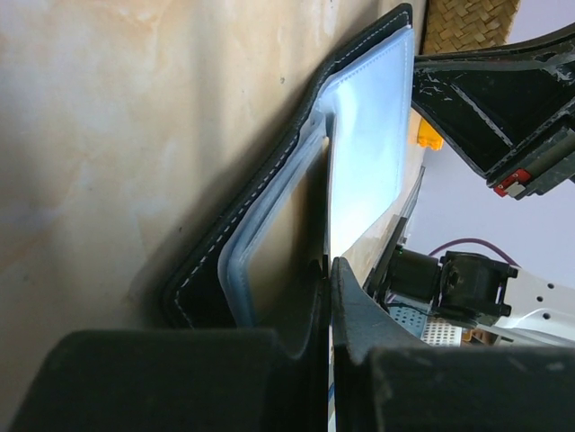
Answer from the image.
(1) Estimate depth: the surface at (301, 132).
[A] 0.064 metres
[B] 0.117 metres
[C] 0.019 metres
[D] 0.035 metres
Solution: B
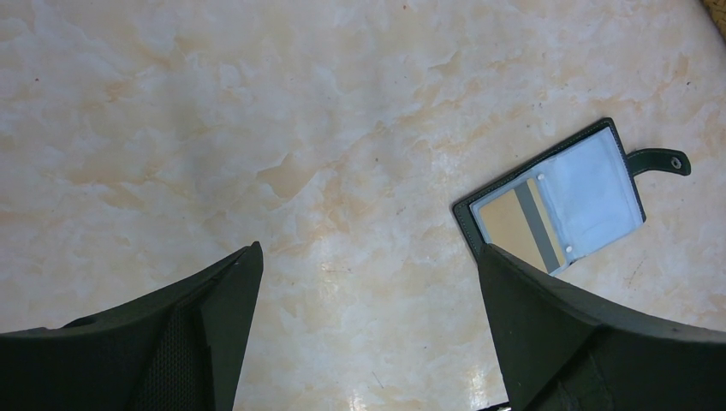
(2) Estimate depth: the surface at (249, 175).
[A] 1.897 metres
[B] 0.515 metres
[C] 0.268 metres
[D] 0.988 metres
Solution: C
